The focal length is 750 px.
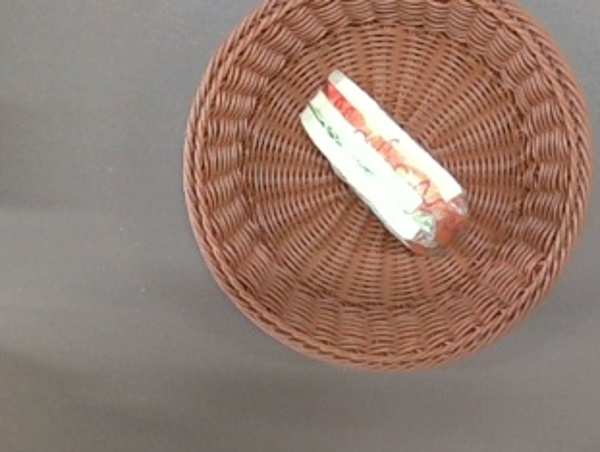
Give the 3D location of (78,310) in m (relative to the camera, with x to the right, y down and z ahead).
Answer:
(-0.184, 0.071, 0.636)

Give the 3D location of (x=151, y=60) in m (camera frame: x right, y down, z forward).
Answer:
(-0.113, -0.126, 0.602)

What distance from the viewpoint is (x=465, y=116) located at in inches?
22.57

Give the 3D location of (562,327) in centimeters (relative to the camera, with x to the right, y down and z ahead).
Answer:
(21.6, 8.3, 59.8)

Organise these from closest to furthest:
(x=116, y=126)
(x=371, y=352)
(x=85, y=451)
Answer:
(x=371, y=352), (x=116, y=126), (x=85, y=451)

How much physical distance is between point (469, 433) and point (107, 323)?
1.052 feet

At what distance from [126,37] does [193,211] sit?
0.494 feet

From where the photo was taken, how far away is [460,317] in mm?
572

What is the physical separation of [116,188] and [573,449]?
0.44 meters

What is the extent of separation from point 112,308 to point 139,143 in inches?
5.41

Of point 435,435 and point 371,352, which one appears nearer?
point 371,352

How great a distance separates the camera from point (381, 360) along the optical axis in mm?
562

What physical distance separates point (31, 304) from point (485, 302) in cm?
37.4

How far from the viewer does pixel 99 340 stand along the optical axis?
638 millimetres

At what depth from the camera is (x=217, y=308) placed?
0.62 meters

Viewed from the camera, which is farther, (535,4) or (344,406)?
(344,406)

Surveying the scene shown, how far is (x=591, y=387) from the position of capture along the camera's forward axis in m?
0.60

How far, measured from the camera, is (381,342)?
574 millimetres

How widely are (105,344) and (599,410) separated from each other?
422 millimetres

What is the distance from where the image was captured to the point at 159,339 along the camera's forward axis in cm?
63.3

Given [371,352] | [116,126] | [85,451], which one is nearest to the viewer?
[371,352]

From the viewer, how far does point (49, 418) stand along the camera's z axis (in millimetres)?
652

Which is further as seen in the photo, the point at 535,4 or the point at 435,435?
the point at 435,435
